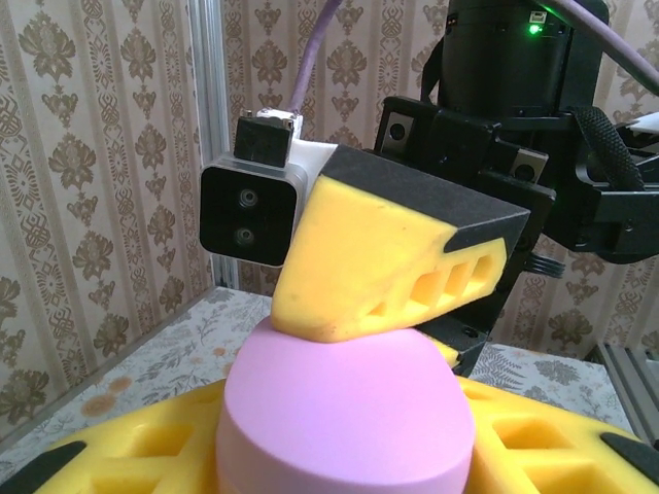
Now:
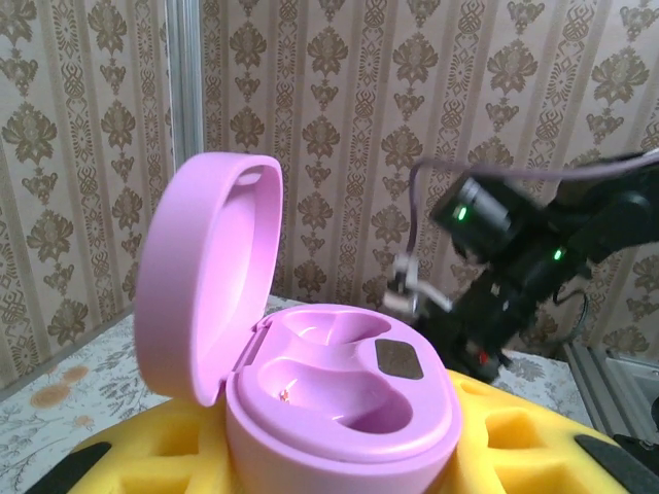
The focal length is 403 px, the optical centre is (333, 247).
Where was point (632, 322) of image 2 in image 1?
out of view
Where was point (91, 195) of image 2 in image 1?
[128, 214]
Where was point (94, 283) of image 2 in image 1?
[133, 297]
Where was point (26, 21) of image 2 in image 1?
[66, 58]
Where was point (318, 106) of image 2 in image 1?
[340, 117]
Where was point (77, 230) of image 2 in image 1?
[117, 248]
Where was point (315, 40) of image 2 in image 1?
[334, 54]
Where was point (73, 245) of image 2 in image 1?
[113, 263]
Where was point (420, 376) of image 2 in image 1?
moved
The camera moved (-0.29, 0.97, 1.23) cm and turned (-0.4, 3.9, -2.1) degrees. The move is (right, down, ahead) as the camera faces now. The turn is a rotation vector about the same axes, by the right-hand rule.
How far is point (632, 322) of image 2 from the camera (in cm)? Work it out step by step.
Match in image 1: out of view, so can't triangulate
Depth ≈ 65.1 cm
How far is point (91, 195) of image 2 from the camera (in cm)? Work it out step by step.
Match in image 1: (128, 214)
Lens distortion: small
Without the rotation = (128, 214) rotated by (0.4, -3.9, 2.1) degrees = (94, 202)
Parallax in y = 202 - 195 = 7 px, too small to triangulate
Depth ≈ 58.8 cm
